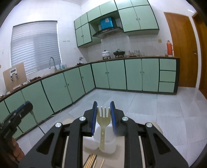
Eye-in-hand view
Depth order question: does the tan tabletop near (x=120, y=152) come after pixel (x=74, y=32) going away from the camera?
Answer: no
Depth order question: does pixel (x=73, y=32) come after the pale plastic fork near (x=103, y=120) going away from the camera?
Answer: yes
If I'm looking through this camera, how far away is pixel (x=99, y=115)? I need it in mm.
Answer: 117
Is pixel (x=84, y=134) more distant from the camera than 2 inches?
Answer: yes
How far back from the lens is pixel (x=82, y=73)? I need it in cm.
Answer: 186.1
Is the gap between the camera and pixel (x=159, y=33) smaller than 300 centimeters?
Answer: yes
